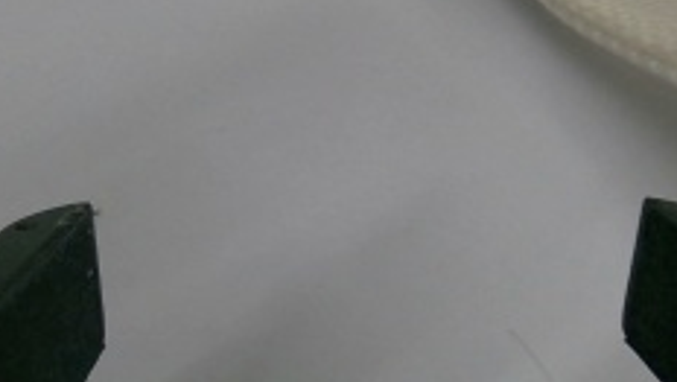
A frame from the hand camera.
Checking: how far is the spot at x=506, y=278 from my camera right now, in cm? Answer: Close to 15.5 centimeters.
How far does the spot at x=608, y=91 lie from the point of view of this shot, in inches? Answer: Somewhere near 7.4 inches.
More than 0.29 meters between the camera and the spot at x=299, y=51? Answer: no
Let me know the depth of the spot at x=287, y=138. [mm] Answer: About 171 millimeters.
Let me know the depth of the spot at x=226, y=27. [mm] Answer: 189 millimeters, roughly.
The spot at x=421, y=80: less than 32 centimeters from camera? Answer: yes
